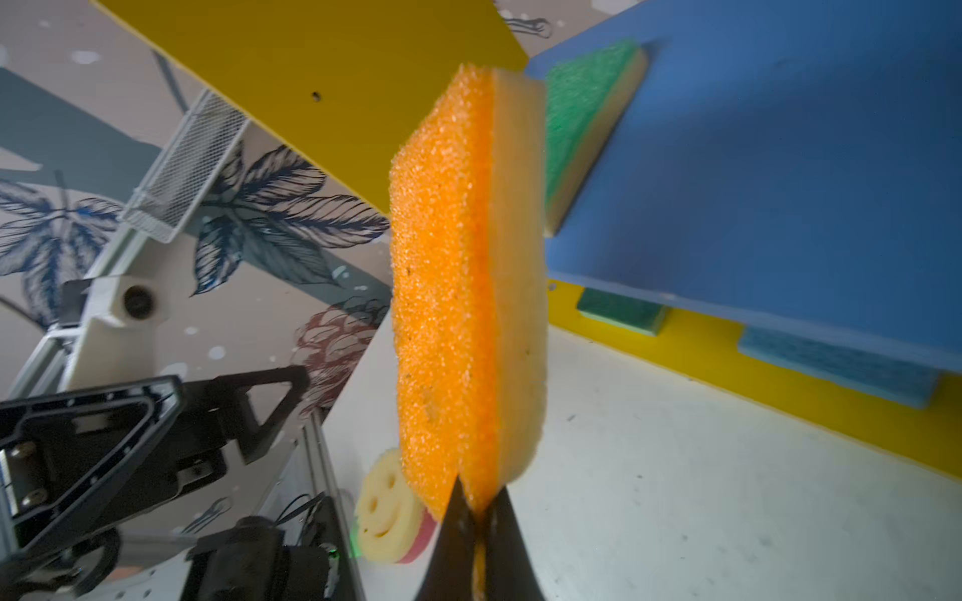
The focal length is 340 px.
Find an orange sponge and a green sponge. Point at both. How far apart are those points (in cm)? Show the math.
Orange sponge: at (469, 303), depth: about 7.4 cm
Green sponge: at (633, 314), depth: about 26.7 cm
Gap across the image: about 12.4 cm
Depth gap = 26.7 - 7.4 = 19.3 cm
Distance = sqrt(gap across the image^2 + depth gap^2) = sqrt(12.4^2 + 19.3^2) = 22.9 cm
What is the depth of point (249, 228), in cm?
55.3
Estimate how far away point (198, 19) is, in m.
0.197
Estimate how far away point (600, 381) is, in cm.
29.4
